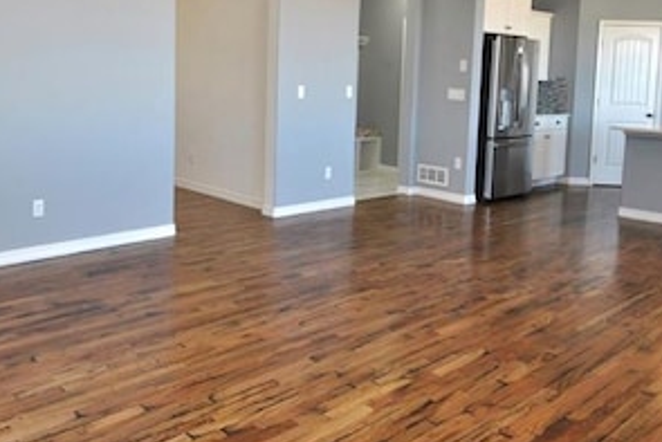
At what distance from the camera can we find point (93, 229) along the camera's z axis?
4980mm

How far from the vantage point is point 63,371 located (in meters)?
3.13

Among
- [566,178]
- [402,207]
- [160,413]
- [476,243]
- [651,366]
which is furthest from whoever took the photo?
[566,178]

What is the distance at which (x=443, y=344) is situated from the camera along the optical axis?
3626 mm

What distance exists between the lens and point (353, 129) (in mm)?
6937

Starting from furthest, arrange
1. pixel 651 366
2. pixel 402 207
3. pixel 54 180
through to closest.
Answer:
pixel 402 207, pixel 54 180, pixel 651 366

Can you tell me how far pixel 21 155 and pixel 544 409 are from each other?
11.5 ft

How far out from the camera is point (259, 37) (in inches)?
248

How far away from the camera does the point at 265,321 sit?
3812mm

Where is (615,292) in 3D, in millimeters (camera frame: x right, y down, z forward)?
(1833, 437, 4593)

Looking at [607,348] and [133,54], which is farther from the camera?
[133,54]

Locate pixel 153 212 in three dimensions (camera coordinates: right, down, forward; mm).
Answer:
(-1413, -87, 5350)

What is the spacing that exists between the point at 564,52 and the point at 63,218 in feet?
22.4

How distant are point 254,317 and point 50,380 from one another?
1.17m

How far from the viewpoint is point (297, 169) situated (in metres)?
6.47

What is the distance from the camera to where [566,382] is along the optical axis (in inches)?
129

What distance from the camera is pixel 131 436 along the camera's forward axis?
8.69ft

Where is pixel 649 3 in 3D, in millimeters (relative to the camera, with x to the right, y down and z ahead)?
(4081, -2819, 8627)

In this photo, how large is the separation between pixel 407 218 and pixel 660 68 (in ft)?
14.9

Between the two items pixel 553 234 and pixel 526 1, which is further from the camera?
pixel 526 1

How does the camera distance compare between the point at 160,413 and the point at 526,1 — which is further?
the point at 526,1

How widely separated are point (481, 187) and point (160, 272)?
4101mm

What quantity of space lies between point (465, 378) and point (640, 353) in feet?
3.35
